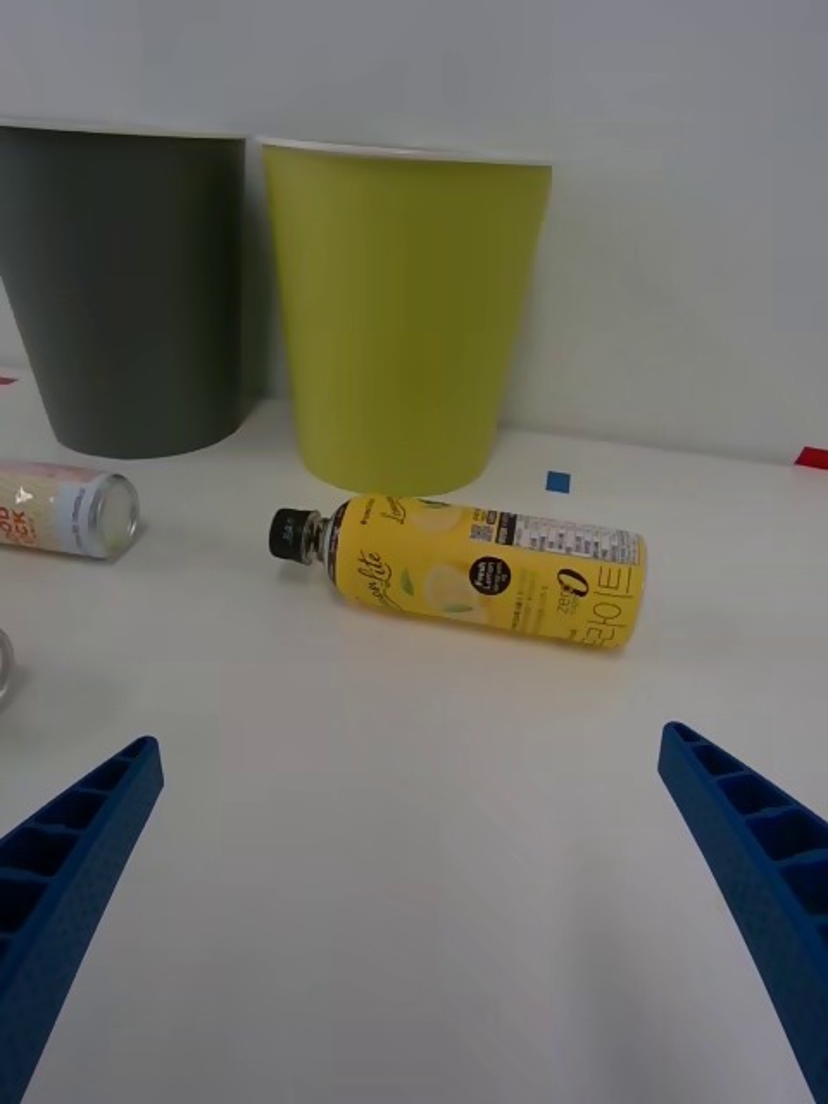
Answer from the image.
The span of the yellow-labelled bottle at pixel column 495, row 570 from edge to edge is 61 mm.
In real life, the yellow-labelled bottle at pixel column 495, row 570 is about 201 mm long.
